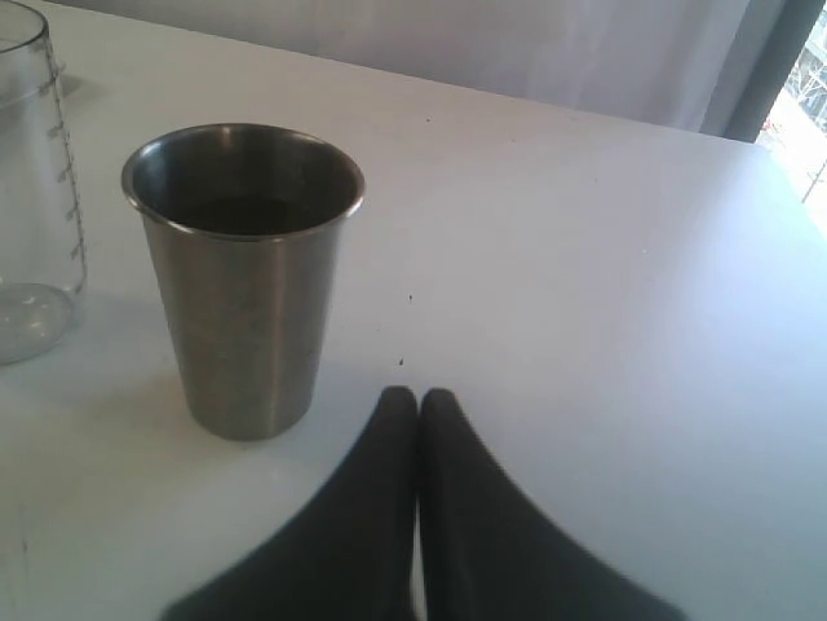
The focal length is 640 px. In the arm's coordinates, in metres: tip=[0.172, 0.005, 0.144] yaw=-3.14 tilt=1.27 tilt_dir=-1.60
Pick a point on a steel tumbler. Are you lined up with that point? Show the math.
Steel tumbler: pixel (247, 272)
Where the gripper would land if lowered vertically: below the image
Offset right in the image: about -0.054 m
Offset up in the image: about 0.103 m
Image right, in the arm's axes = (cos(yaw), sin(yaw)) = (cos(-3.14), sin(-3.14)) = (-1.000, -0.002)
Image up, in the arm's axes = (-sin(yaw), cos(yaw)) = (0.002, -1.000)
Move = offset right * image right + offset up * image up = -0.054 * (-1.000, -0.002) + 0.103 * (0.002, -1.000) = (0.054, -0.103) m
Goal = tip + move = (0.172, 0.005) + (0.054, -0.103) = (0.226, -0.098) m
Distance to move = sqrt(0.054^2 + (-0.103)^2) = 0.116 m
Lined up (within 0.02 m)? 0.116 >= 0.02, so no
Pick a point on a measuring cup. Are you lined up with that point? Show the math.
Measuring cup: pixel (32, 194)
Where the gripper would land if lowered vertically: below the image
Offset right in the image: about -0.159 m
Offset up in the image: about 0.169 m
Image right, in the arm's axes = (cos(yaw), sin(yaw)) = (cos(-3.14), sin(-3.14)) = (-1.000, -0.002)
Image up, in the arm's axes = (-sin(yaw), cos(yaw)) = (0.002, -1.000)
Move = offset right * image right + offset up * image up = -0.159 * (-1.000, -0.002) + 0.169 * (0.002, -1.000) = (0.159, -0.169) m
Goal = tip + move = (0.172, 0.005) + (0.159, -0.169) = (0.331, -0.164) m
Distance to move = sqrt(0.159^2 + (-0.169)^2) = 0.232 m
Lined up (within 0.02 m)? 0.232 >= 0.02, so no
